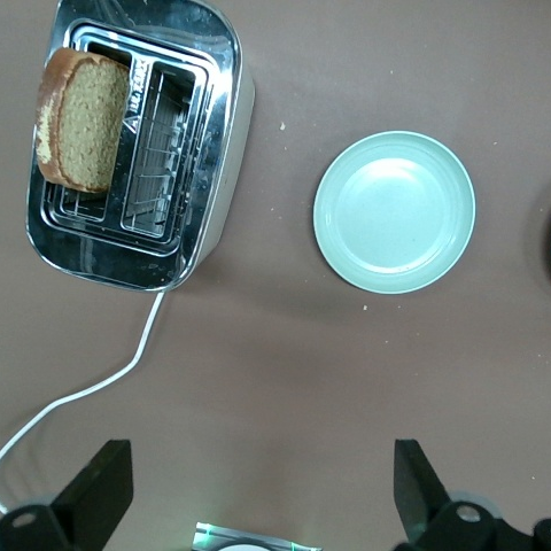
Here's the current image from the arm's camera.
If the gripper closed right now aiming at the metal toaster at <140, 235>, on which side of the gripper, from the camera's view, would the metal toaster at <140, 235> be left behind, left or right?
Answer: left
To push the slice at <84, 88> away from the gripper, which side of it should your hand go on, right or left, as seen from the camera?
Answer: right
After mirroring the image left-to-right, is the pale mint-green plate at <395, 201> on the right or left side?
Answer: left
